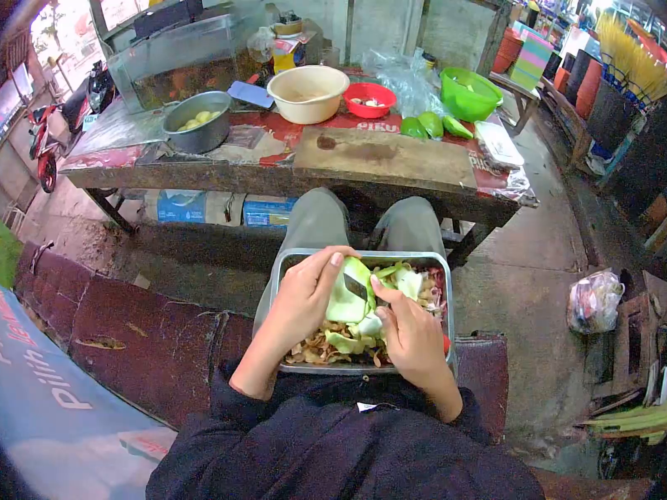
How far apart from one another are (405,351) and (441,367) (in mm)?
66

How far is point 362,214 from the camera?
64.9 centimetres

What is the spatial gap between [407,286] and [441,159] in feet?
1.046

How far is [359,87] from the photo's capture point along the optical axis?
0.669m

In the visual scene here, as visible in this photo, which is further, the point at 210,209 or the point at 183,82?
the point at 210,209

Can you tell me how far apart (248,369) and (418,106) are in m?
0.776

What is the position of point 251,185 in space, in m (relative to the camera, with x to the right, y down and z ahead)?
(-0.240, -0.186, 0.706)

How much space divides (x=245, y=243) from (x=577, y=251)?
6.900 ft

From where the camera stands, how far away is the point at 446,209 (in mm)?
711

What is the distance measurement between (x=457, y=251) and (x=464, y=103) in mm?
575

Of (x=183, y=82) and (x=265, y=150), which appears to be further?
(x=183, y=82)

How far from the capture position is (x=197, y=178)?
2.213 ft

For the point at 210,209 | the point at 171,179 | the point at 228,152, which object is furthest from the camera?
the point at 210,209

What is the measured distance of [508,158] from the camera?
0.543 m

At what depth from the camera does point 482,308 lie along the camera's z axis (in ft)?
3.486

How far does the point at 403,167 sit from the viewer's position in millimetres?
526

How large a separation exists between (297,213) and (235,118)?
0.413 m

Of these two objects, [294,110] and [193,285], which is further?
[193,285]

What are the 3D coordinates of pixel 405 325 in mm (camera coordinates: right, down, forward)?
(84, 88, 283)

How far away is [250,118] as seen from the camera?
659 millimetres

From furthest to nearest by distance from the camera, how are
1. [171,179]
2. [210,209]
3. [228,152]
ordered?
[210,209], [171,179], [228,152]

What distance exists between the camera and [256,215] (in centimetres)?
103.0

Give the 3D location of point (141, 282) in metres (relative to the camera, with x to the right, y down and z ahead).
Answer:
(-1.044, 0.180, 1.105)
